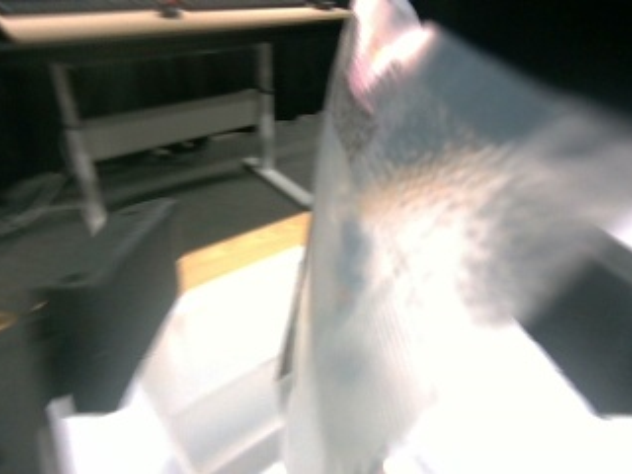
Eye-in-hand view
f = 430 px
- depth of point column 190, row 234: 161.4 cm
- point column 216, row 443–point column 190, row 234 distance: 142.3 cm
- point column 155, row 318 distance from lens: 9.1 cm
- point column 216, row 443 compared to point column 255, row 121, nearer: point column 216, row 443
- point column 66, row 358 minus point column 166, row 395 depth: -21.6 cm
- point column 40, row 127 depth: 176.8 cm
